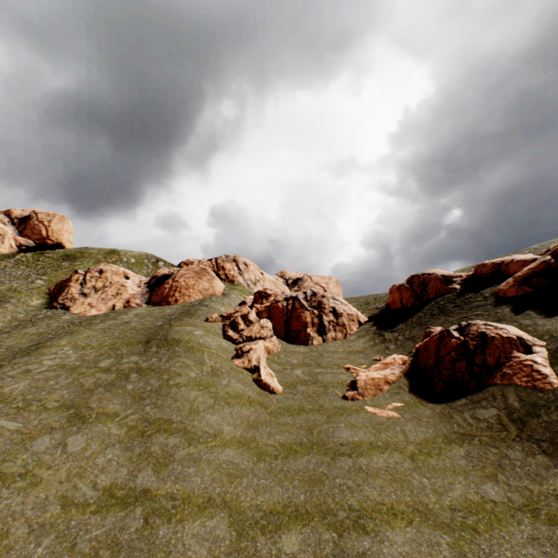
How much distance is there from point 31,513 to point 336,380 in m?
15.1

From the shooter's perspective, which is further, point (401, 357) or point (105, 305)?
point (105, 305)

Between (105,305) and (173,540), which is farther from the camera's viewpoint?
(105,305)

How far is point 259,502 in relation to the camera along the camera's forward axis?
9.41 metres

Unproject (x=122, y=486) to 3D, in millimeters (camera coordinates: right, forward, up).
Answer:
(-5701, 10164, -7575)

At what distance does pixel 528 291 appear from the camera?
1839 cm

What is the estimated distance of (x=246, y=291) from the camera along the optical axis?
4775cm

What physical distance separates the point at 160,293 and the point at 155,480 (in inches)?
1038

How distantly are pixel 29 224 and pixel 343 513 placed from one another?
7783 cm

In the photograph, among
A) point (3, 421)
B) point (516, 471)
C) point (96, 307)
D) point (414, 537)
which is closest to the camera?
point (414, 537)

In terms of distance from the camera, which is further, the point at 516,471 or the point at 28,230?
the point at 28,230

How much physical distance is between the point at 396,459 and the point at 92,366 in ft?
58.6

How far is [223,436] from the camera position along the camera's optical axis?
12680 millimetres

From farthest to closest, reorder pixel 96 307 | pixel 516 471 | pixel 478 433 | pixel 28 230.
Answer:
pixel 28 230 > pixel 96 307 > pixel 478 433 > pixel 516 471

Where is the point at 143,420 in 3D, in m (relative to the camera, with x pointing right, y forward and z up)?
(-6.47, 13.32, -6.76)

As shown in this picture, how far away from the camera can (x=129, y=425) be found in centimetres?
1300

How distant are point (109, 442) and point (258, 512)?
727 cm

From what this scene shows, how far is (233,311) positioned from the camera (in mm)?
26438

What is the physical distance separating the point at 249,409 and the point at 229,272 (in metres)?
44.3

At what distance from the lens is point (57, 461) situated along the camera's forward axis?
1095cm

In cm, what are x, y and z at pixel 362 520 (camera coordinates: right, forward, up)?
(249, 836, -725)

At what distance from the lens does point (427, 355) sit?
17219 mm

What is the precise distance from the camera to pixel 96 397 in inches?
579
